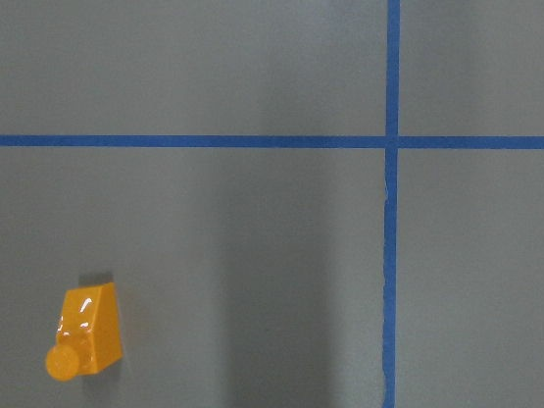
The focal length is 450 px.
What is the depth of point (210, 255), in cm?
37.6
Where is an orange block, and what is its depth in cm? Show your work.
Location: (88, 346)
Edge pixels: (76, 288), (85, 374)
Span in the image = √((85 - 76)² + (374 - 288)²) = 86 px
Real span ≈ 6.6 cm
Distance = focal length × real span / span in the image = 450 × 6.6 / 86 = 34.5 cm
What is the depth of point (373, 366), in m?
0.36
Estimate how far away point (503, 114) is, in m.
0.36
